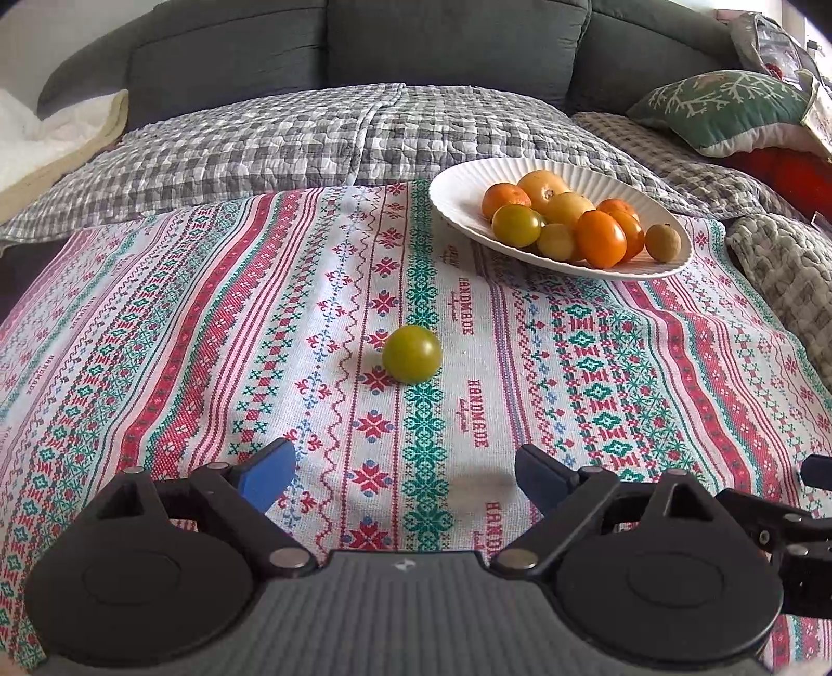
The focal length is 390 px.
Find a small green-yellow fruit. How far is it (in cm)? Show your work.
Location: (411, 354)
Edges: (381, 355), (442, 355)
Size in the image = 442 - 381 = 61 px
Real size: about 2.9 cm
Distance = focal length * real size / size in the image = 390 * 2.9 / 61 = 18.5 cm
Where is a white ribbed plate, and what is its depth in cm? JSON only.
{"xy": [468, 192], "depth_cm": 29.9}
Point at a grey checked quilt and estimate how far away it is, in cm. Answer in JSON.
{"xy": [311, 140], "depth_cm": 34.7}
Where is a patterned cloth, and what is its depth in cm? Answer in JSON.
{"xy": [597, 375], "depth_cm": 19.0}
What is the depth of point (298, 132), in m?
0.354
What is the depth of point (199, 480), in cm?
8.6
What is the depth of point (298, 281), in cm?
24.5
